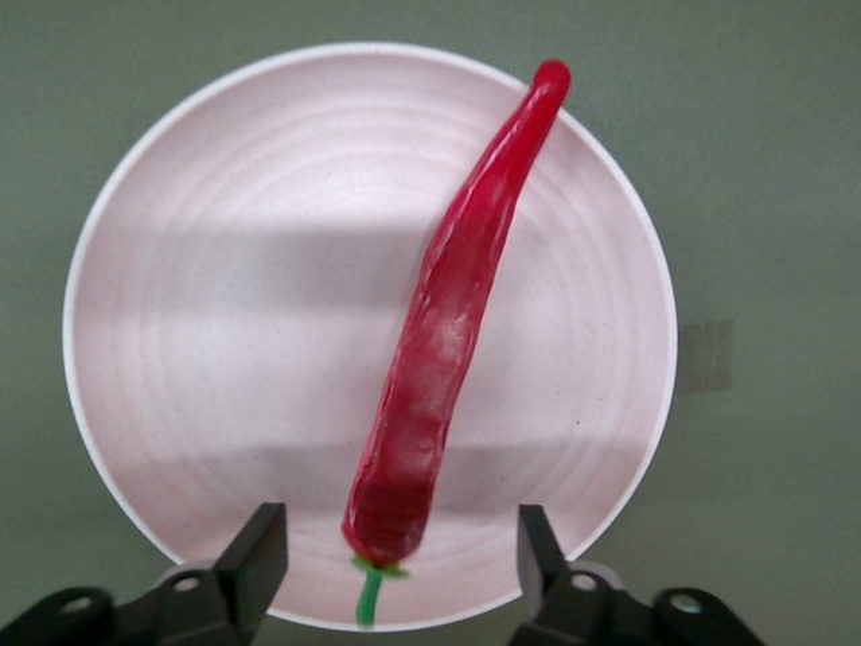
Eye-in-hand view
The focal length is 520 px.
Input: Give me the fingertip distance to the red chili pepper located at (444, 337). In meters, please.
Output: Approximately 0.062 meters
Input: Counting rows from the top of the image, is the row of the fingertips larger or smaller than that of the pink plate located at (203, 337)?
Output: Larger
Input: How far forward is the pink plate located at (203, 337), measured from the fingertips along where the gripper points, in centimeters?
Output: Approximately 2.3 centimeters
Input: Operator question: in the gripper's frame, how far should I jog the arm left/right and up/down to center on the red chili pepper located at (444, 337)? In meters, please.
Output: 0.014 meters right, 0.059 meters up
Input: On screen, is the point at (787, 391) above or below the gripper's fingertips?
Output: Above
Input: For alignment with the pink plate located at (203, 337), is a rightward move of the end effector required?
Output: No
